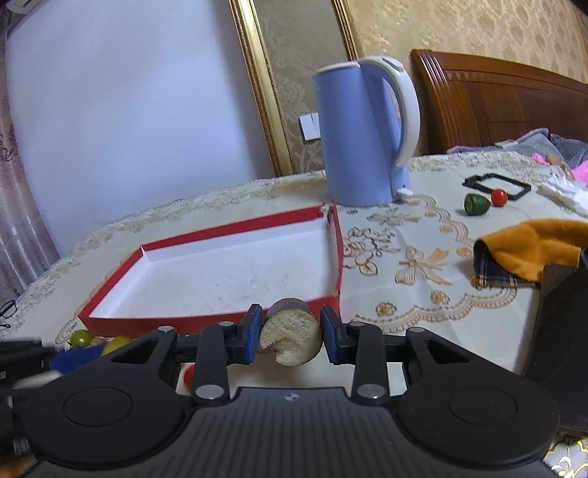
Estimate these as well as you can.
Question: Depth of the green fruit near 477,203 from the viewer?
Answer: Somewhere near 30.3 cm.

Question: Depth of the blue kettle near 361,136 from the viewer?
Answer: Somewhere near 37.6 cm.

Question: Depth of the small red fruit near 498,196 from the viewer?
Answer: Somewhere near 31.0 cm.

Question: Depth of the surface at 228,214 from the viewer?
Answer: Somewhere near 54.1 cm.

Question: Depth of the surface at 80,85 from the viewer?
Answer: Somewhere near 76.5 cm.

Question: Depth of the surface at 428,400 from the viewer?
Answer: Somewhere near 4.9 cm.

